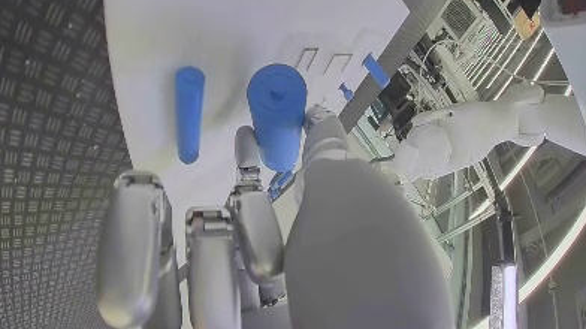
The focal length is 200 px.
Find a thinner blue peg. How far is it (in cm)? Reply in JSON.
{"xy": [189, 109], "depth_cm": 8.8}
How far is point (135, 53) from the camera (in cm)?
6.2
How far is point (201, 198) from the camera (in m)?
0.200
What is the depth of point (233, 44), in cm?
9.9
